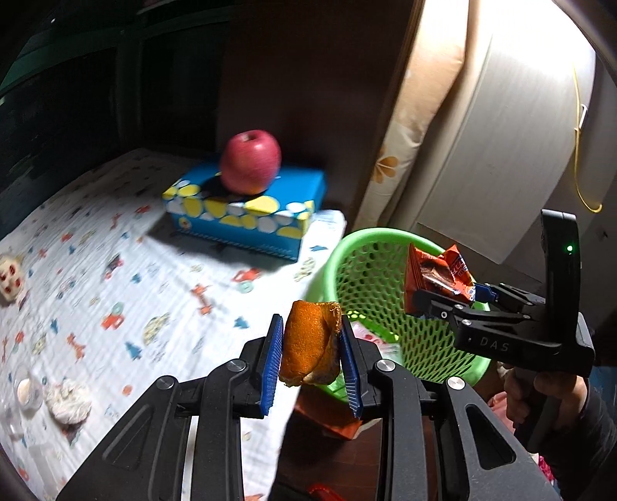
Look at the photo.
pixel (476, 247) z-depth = 24.3 in
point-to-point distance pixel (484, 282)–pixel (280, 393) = 33.1 in
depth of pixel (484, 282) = 27.6 in
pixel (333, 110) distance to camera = 12.6 in
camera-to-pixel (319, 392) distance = 18.4 in
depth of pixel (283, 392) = 8.8 in
